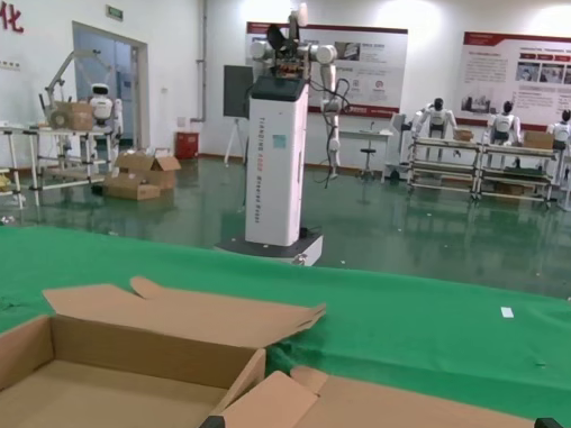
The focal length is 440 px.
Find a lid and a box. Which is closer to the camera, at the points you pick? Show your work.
Lid: at (225, 320), depth ≈ 58.1 cm
Box: at (535, 140), depth ≈ 600.4 cm
Comparison: 58.1 < 600.4
Closer: lid
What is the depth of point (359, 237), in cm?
399.9
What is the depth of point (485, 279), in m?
3.284
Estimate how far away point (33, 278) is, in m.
0.690
